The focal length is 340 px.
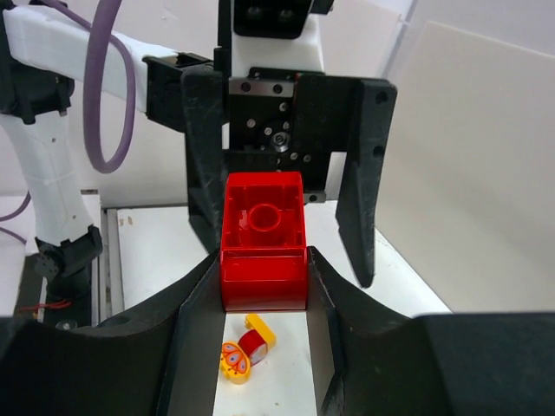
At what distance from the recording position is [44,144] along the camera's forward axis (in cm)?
42.9

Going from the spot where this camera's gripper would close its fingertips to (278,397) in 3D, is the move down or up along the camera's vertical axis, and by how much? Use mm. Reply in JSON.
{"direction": "down", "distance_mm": 281}

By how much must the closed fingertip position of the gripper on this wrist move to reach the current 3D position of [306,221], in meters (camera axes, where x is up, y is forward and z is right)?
(-0.011, 0.814, 0.082)

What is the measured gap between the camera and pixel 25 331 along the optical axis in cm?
3.6

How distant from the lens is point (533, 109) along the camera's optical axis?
2.076 ft

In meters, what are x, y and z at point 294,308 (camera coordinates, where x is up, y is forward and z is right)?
(-0.036, 0.127, 0.006)

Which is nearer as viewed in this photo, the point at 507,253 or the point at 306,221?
the point at 507,253

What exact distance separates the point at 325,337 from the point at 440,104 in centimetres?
86.7

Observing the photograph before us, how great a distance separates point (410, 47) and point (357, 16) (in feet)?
0.55

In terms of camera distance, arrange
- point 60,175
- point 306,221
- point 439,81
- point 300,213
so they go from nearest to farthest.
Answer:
point 300,213, point 60,175, point 439,81, point 306,221

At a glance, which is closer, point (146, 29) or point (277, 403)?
point (277, 403)

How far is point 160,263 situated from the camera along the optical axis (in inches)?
28.17

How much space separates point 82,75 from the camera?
1.131ft

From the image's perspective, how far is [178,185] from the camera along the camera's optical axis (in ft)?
3.10

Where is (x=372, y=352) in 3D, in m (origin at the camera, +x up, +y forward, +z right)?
(-0.020, 0.047, 0.013)

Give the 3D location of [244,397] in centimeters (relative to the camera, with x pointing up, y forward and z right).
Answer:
(-29.3, 53.3, -5.5)

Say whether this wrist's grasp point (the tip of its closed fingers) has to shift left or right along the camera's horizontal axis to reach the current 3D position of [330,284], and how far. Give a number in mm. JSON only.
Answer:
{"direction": "right", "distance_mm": 20}

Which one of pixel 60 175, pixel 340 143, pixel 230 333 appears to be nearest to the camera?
pixel 340 143

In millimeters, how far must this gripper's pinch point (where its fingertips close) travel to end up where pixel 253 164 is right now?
96

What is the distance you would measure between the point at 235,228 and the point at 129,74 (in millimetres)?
246

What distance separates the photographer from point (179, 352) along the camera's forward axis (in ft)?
0.25

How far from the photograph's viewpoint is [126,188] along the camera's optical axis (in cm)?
88.7

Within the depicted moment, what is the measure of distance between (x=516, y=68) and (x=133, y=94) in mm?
706

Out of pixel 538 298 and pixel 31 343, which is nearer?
pixel 31 343

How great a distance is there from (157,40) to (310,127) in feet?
2.05

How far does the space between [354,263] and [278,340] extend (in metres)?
0.47

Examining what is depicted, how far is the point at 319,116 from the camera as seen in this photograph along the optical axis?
8.75 inches
